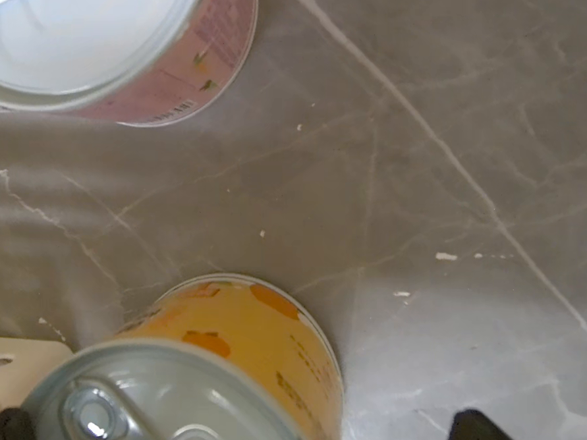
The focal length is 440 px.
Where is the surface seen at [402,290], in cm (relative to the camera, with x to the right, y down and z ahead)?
(3.3, 2.1, 15.3)

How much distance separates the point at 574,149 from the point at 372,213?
61 mm

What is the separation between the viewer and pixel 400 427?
0.520 feet

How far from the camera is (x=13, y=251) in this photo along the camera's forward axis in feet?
0.500

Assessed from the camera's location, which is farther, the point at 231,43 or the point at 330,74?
the point at 330,74

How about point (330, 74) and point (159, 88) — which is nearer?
point (159, 88)

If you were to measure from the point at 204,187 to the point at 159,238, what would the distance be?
24 millimetres

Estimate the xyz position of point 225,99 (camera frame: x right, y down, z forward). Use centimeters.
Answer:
(-2.3, -3.8, 14.5)

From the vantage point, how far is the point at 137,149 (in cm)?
14.7

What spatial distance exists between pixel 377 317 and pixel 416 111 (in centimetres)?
6.3

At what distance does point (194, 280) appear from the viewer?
15.1 cm

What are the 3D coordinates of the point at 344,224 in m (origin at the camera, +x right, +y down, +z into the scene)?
(0.015, 0.001, 0.150)

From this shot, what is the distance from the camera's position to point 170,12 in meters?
0.083

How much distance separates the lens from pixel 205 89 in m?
0.129

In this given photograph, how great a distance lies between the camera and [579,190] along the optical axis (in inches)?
5.83

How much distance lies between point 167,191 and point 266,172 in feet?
0.115

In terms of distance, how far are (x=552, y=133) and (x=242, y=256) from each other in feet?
0.334

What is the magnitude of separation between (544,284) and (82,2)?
0.491 ft

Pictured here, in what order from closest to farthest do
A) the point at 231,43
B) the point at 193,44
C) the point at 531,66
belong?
the point at 193,44, the point at 231,43, the point at 531,66

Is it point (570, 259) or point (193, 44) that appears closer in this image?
point (193, 44)

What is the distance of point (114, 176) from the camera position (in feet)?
0.487

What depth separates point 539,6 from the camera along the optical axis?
0.462 ft

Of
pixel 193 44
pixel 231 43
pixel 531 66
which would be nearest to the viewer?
pixel 193 44
